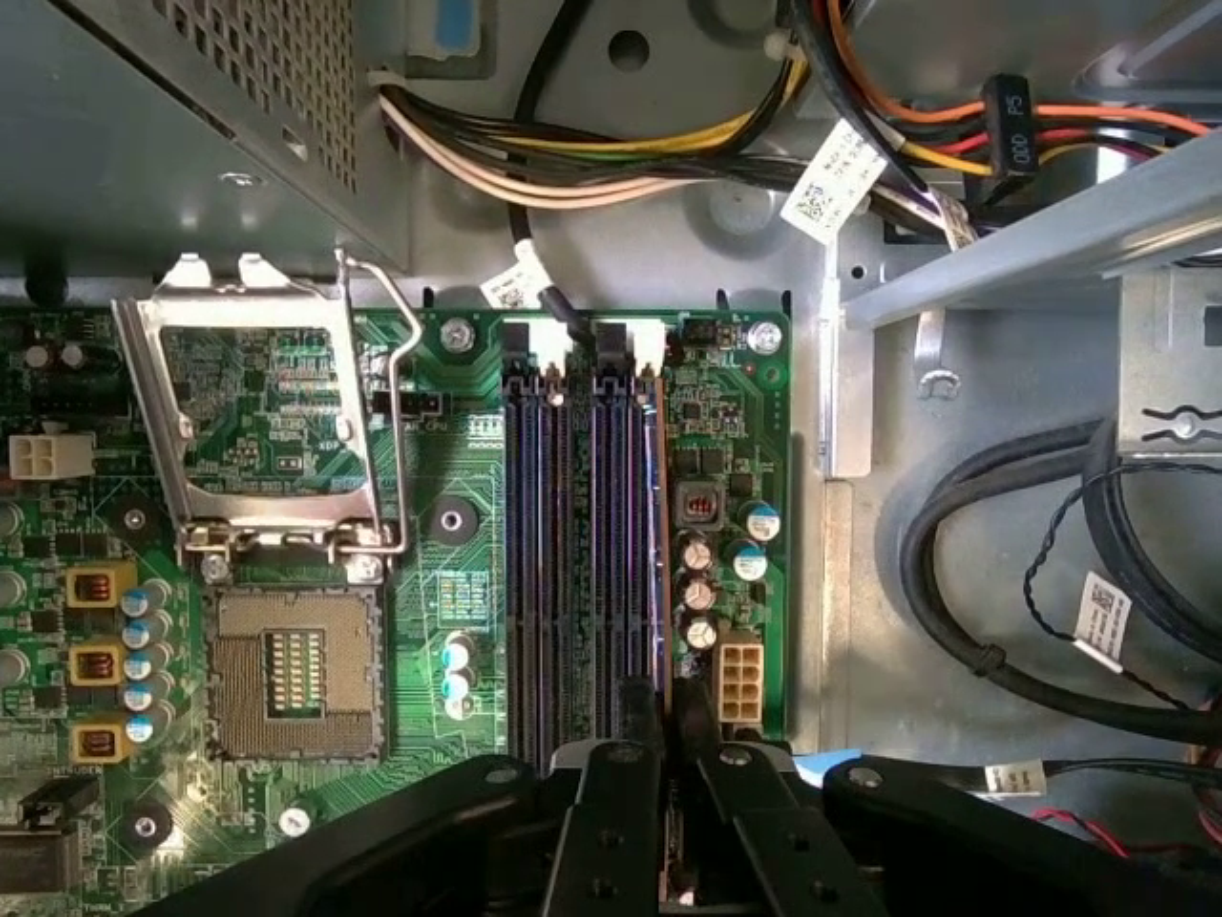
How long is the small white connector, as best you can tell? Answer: ~0.021 metres
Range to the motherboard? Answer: ~0.180 metres
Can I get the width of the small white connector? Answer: ~0.011 metres
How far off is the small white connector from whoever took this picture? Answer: ~0.172 metres
